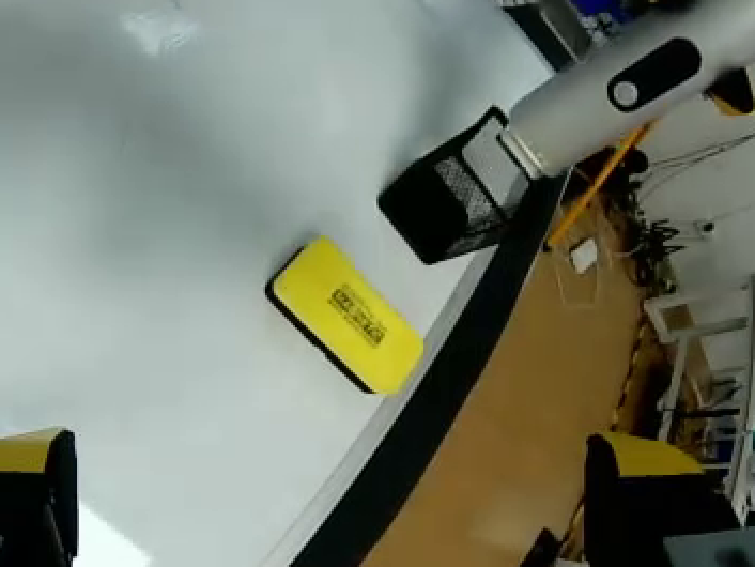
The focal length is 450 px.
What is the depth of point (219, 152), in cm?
30.1
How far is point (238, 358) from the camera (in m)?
0.272
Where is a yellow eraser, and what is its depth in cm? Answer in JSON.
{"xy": [317, 289], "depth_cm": 28.2}
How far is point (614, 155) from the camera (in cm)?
147.3
